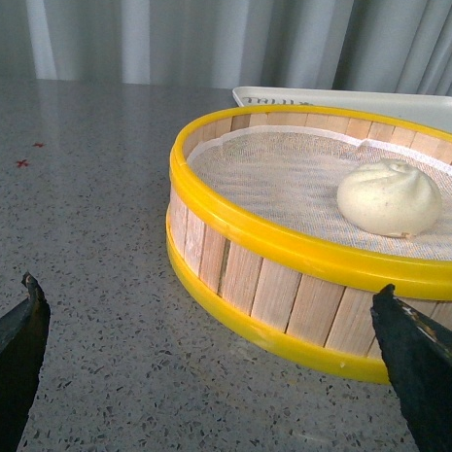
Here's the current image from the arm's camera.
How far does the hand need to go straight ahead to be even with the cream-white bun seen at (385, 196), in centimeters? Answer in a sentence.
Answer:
The gripper's remaining advance to be level with the cream-white bun seen at (385, 196) is 13 centimeters.
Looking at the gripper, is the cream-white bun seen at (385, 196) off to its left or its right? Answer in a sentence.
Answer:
From the hand's current position, the cream-white bun seen at (385, 196) is to the right.
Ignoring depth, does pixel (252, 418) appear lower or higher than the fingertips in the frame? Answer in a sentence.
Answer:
In the frame, pixel (252, 418) appears lower than the fingertips.
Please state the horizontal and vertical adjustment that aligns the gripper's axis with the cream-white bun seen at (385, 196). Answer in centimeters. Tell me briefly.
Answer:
Go 12 centimeters to the right and 3 centimeters down.
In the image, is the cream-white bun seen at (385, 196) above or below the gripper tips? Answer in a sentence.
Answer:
The cream-white bun seen at (385, 196) appears above the gripper tips in the image.
